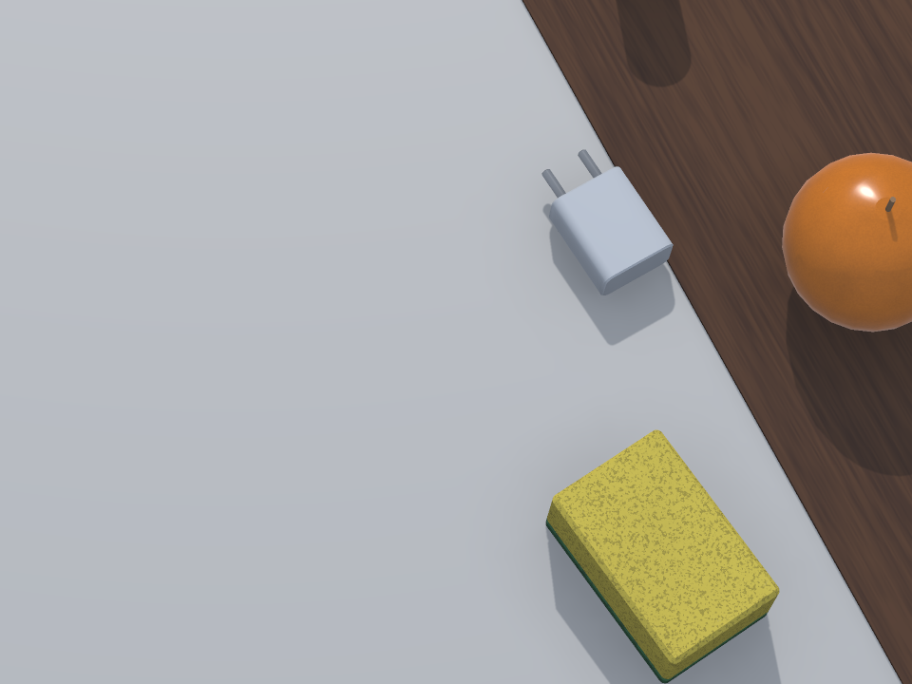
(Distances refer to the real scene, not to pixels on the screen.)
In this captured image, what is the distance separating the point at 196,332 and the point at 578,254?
6.73 inches

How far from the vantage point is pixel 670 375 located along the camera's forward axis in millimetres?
1294

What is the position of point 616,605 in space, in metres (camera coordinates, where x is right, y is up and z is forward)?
(0.067, -0.110, 1.237)

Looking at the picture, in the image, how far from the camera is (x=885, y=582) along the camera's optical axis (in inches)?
49.75

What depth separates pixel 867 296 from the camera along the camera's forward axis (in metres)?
1.252

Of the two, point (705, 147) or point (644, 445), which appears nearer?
point (644, 445)

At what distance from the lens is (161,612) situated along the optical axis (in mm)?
1241

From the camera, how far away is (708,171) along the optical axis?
4.359 ft

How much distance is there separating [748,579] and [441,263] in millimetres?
201

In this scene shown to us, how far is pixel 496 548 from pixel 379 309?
0.394ft

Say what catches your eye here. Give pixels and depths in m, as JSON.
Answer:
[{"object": "plug", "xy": [608, 227], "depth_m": 1.293}]

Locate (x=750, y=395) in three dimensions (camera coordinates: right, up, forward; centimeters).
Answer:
(12.9, -2.3, 129.1)

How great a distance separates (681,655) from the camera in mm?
1213

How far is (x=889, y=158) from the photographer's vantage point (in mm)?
1270

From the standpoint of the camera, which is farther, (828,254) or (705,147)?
(705,147)

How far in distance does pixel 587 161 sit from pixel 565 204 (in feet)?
0.094

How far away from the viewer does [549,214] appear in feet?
4.291
